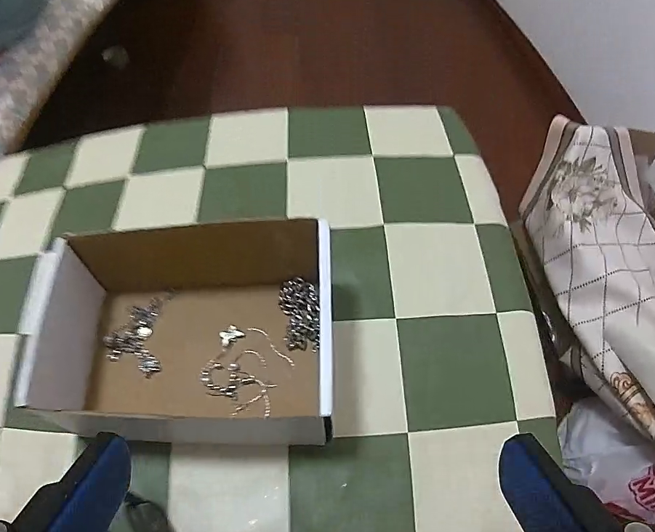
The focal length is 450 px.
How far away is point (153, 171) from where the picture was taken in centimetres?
39.3

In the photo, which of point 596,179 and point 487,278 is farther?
point 596,179

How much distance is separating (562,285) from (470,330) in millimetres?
409

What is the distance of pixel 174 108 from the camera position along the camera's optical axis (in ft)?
3.81

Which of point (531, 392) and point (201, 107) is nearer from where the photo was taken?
point (531, 392)

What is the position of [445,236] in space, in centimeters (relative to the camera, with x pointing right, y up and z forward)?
(9.3, 2.4, 34.6)

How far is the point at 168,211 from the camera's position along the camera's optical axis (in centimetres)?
36.6

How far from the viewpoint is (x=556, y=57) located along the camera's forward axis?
1094 mm

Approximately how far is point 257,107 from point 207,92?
181mm

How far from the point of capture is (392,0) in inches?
60.46

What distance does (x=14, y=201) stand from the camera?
387 mm

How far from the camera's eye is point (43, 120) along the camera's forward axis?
3.879ft

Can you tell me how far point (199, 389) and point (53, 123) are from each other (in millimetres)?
1293

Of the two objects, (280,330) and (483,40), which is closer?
(280,330)

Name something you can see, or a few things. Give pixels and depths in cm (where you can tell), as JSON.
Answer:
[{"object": "thick chain", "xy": [299, 309]}, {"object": "cross necklace", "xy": [134, 338]}, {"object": "green-and-cream checked table", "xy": [390, 368], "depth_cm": 28.8}, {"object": "black band", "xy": [142, 531]}, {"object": "shallow cardboard box", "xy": [56, 318], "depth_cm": 25.0}, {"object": "butterfly pendant", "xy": [231, 336], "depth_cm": 30.0}]

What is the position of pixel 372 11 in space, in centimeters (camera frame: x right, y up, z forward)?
(17.2, 95.4, 147.4)

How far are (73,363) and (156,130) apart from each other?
26.3 cm

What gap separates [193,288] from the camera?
32.1cm
